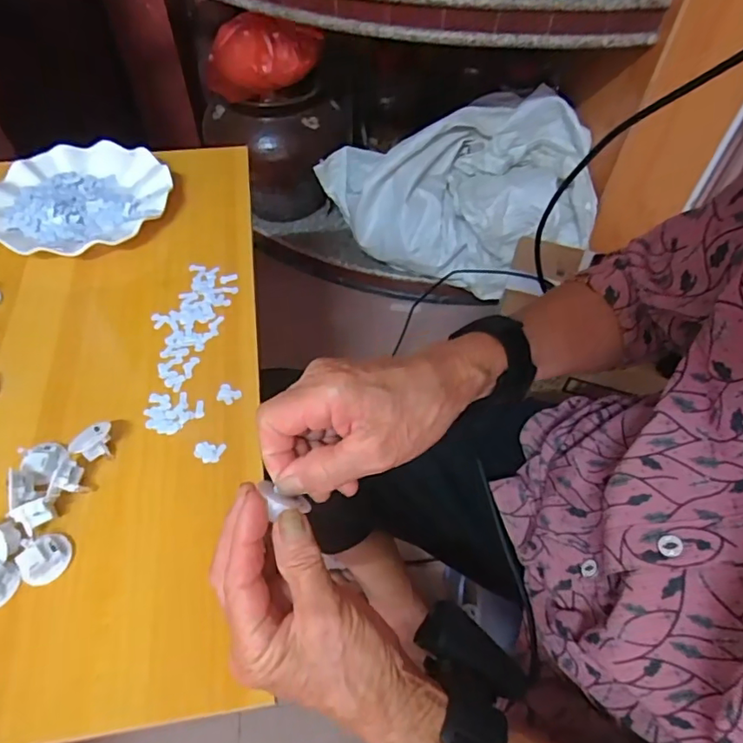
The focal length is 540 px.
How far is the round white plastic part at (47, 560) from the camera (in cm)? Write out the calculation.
Opposite edges: (14, 559), (72, 559)
Real span ≈ 3.8 cm
Apparent span = 72 − 14 = 58 px
Depth = focal length × real span / apparent span = 540 × 3.8 / 58 = 35.4 cm
